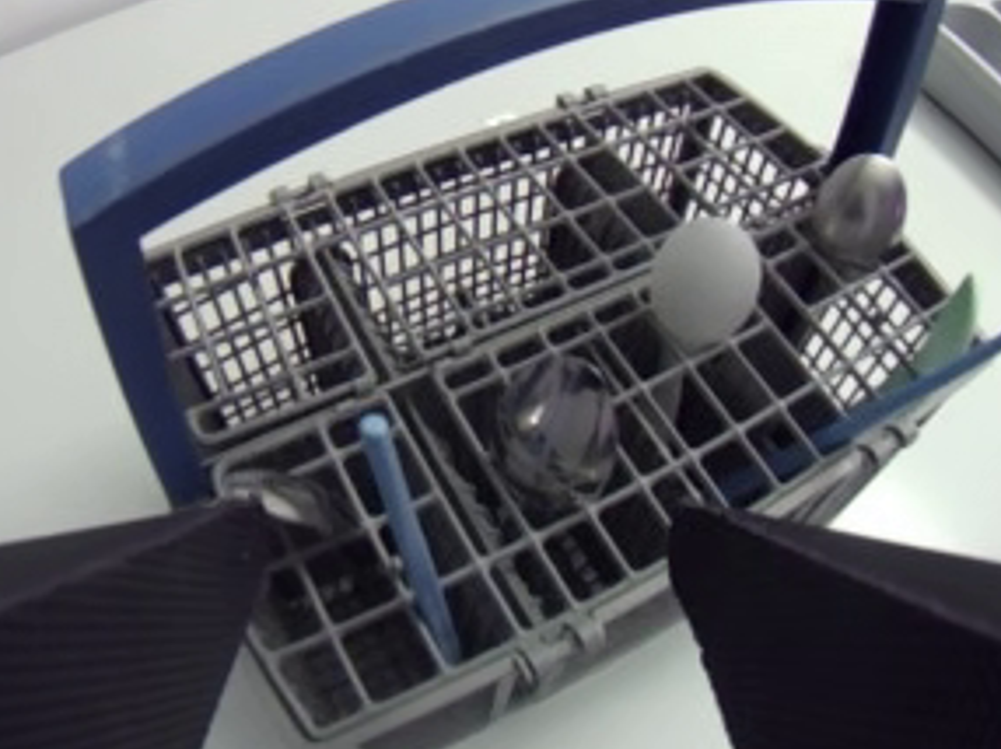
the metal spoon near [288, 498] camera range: 167 millimetres
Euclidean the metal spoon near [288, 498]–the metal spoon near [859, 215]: 173 millimetres
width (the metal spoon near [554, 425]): 28 millimetres
